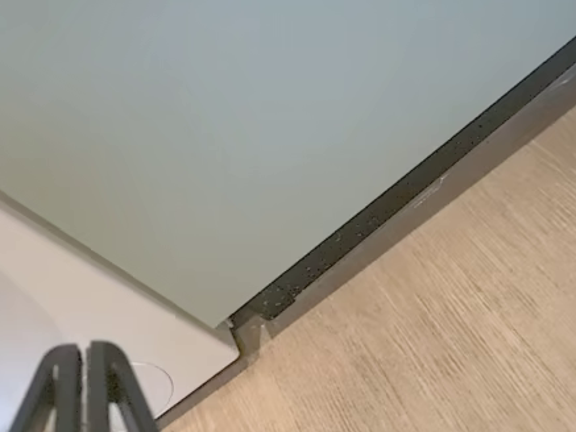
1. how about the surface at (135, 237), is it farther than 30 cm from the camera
yes
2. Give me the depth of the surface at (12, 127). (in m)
0.380 m
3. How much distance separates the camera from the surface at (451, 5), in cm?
46.9 cm
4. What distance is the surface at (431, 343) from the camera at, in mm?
548 mm
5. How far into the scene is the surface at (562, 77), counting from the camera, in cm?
56.0 cm
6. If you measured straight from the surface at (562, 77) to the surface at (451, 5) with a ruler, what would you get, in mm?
136 mm
